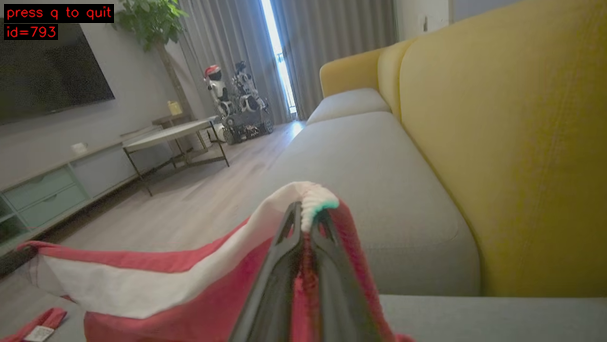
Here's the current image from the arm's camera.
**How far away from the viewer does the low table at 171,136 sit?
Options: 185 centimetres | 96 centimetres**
185 centimetres

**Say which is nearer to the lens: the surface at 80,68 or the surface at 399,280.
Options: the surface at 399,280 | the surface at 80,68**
the surface at 399,280

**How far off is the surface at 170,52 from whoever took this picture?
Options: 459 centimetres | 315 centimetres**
315 centimetres

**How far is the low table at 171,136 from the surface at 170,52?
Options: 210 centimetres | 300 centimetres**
210 centimetres

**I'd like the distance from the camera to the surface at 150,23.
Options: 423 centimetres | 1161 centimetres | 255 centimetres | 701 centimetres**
255 centimetres

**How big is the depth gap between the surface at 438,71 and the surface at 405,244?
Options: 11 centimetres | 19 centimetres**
19 centimetres

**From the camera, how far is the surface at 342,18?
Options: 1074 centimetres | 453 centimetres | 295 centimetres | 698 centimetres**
295 centimetres

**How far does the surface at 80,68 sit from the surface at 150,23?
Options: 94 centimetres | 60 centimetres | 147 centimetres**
94 centimetres

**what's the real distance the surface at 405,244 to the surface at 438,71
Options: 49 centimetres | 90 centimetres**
49 centimetres

